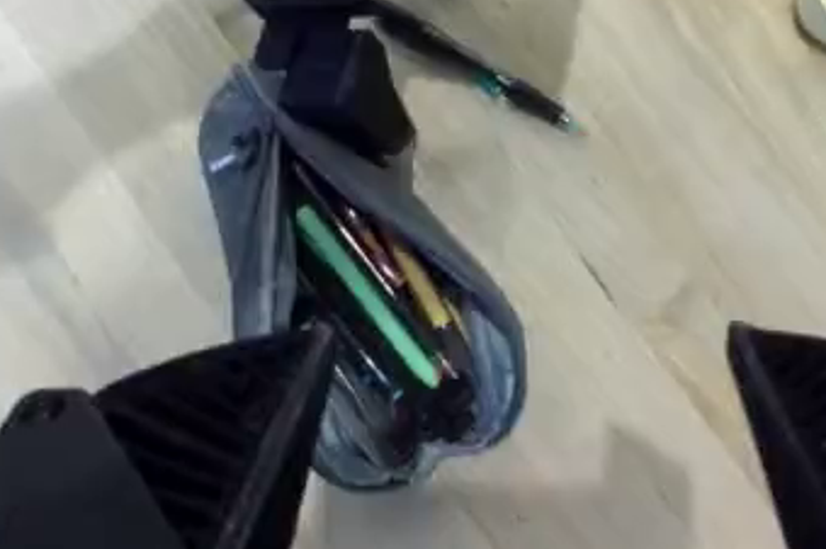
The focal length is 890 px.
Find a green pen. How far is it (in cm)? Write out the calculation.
Location: (319, 234)
Endpoints: (297, 209), (438, 385)
Size in pixels = sqrt((438 - 297)^2 + (385 - 209)^2) = 226 px
Actual size: about 11.3 cm
Distance = focal length * actual size / size in pixels = 890 * 11.3 / 226 = 44.5 cm
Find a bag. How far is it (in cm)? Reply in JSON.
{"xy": [253, 137], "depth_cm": 41.6}
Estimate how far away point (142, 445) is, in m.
0.142
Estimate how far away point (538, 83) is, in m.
0.523
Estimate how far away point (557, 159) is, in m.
0.515
